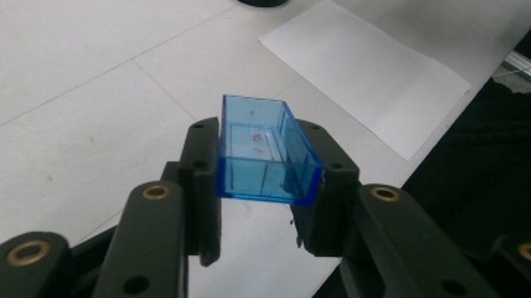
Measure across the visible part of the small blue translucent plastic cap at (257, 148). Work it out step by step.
Real span ≈ 2.9 cm
Opposite edges: (220, 145), (316, 155)
Span in pixels = sqrt((316 - 220)^2 + (155 - 145)^2) = 97 px
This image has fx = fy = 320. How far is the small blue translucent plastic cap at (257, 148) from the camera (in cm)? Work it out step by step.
Depth = focal length * real span / span in pixels = 320 * 2.9 / 97 = 9.6 cm
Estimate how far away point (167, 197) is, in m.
0.078
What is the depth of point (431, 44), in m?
0.291
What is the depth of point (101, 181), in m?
0.187
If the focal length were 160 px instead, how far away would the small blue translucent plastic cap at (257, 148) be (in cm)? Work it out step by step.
Depth = focal length * real span / span in pixels = 160 * 2.9 / 97 = 4.8 cm
